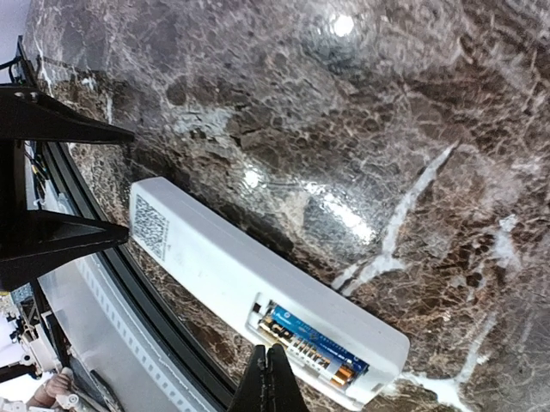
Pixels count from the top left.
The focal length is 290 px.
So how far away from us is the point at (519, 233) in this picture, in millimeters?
69 mm

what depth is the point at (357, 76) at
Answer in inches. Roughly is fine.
4 in

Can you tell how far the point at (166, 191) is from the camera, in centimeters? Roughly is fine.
14 cm

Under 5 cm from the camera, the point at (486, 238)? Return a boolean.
false

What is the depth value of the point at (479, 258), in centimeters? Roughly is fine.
8 cm

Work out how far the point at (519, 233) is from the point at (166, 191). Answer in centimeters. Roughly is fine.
15 cm

